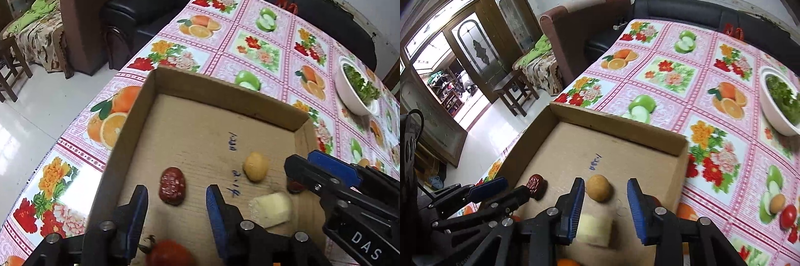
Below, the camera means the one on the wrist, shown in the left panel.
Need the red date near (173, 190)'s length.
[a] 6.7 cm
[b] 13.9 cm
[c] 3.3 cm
c
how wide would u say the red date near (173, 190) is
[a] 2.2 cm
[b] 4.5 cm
a
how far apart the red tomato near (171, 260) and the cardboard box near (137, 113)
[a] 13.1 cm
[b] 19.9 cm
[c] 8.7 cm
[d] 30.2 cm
a
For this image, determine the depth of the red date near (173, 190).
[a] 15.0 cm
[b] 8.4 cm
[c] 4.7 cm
a
